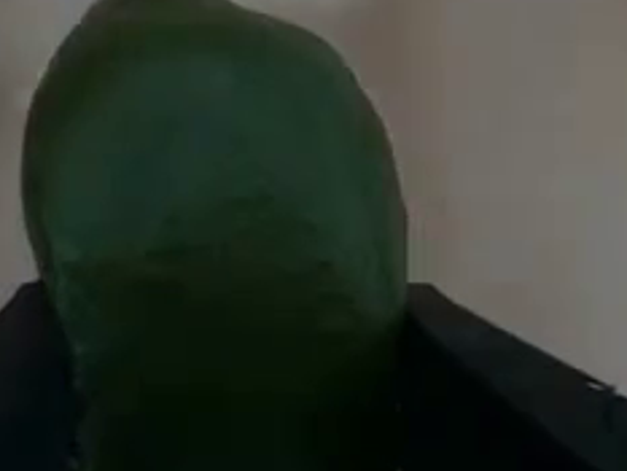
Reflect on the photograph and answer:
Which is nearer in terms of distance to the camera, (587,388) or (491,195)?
(587,388)

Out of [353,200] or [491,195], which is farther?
[491,195]

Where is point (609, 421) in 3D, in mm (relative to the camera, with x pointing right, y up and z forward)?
(23, -14, 76)

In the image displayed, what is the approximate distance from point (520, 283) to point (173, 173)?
0.11 m

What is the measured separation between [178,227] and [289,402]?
22mm

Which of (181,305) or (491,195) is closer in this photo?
(181,305)

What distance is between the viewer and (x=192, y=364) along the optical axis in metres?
0.09

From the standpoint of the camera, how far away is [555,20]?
7.81 inches

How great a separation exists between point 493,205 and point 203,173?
11.1 cm

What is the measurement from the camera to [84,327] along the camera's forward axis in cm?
9.0

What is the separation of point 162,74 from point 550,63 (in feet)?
0.41

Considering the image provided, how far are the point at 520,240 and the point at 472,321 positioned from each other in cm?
9.4

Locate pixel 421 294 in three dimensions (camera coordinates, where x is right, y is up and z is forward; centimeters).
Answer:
(1.2, -0.7, 10.7)

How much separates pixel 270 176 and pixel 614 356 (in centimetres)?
12.3

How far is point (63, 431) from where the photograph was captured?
0.293 ft

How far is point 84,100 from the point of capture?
91 mm

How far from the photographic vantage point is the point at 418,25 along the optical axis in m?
0.19

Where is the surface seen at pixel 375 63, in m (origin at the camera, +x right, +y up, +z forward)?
(0.012, 0.036, 0.186)

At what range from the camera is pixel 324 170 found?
92mm

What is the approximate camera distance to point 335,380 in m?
0.09

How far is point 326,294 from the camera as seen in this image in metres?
0.09
